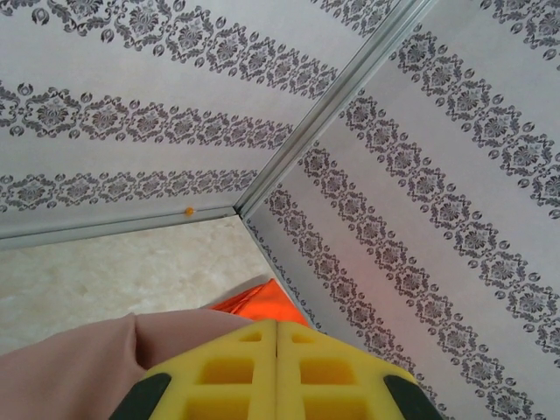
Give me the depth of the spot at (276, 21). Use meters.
0.45 m
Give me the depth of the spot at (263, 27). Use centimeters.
45 cm
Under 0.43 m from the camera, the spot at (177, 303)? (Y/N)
N
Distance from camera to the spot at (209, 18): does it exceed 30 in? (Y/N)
N
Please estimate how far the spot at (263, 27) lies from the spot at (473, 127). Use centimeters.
36 cm
